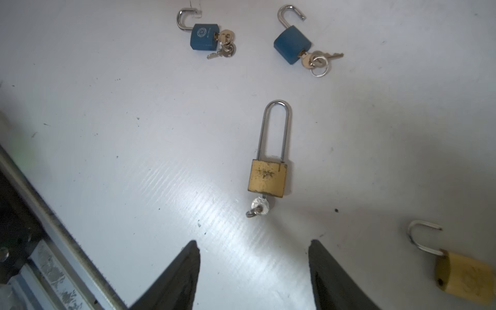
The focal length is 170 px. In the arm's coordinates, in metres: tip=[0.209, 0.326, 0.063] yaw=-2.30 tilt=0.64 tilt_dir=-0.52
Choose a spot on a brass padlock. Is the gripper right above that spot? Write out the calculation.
Brass padlock: pixel (267, 175)
Going straight down, the gripper lands at: (262, 223)
Error right in the picture ≈ 0.006 m
Error up in the picture ≈ 0.039 m
Picture right, in the arm's axes = (cos(yaw), sin(yaw)) = (cos(-2.30), sin(-2.30)) = (-0.666, -0.746)
Picture up, in the arm's axes = (-sin(yaw), cos(yaw)) = (0.746, -0.666)
Move = error right × picture right + error up × picture up = 0.006 × (-0.666, -0.746) + 0.039 × (0.746, -0.666) = (0.025, -0.030) m
Target = tip + move = (0.209, 0.326) + (0.025, -0.030) = (0.234, 0.296) m
Distance to move = √(0.025² + (-0.030)²) = 0.039 m
Lined up (within 0.02 m)? 0.039 ≥ 0.02, so no
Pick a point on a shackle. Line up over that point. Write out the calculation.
Shackle: pixel (286, 24)
Going straight down, the gripper lands at: (262, 223)
Error right in the picture ≈ 0.026 m
Error up in the picture ≈ 0.175 m
Picture right, in the arm's axes = (cos(yaw), sin(yaw)) = (cos(-2.30), sin(-2.30)) = (-0.666, -0.746)
Picture up, in the arm's axes = (-sin(yaw), cos(yaw)) = (0.746, -0.666)
Move = error right × picture right + error up × picture up = 0.026 × (-0.666, -0.746) + 0.175 × (0.746, -0.666) = (0.113, -0.136) m
Target = tip + move = (0.209, 0.326) + (0.113, -0.136) = (0.322, 0.190) m
Distance to move = √(0.113² + (-0.136)²) = 0.177 m
Lined up to begin with (within 0.02 m)? 0.177 ≥ 0.02, so no
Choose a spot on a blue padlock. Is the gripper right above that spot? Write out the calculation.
Blue padlock: pixel (204, 31)
Going straight down, the gripper lands at: (262, 223)
Error right in the picture ≈ -0.055 m
Error up in the picture ≈ 0.173 m
Picture right, in the arm's axes = (cos(yaw), sin(yaw)) = (cos(-2.30), sin(-2.30)) = (-0.666, -0.746)
Picture up, in the arm's axes = (-sin(yaw), cos(yaw)) = (0.746, -0.666)
Move = error right × picture right + error up × picture up = -0.055 × (-0.666, -0.746) + 0.173 × (0.746, -0.666) = (0.166, -0.074) m
Target = tip + move = (0.209, 0.326) + (0.166, -0.074) = (0.375, 0.252) m
Distance to move = √(0.166² + (-0.074)²) = 0.182 m
Lined up (within 0.02 m)? 0.182 ≥ 0.02, so no
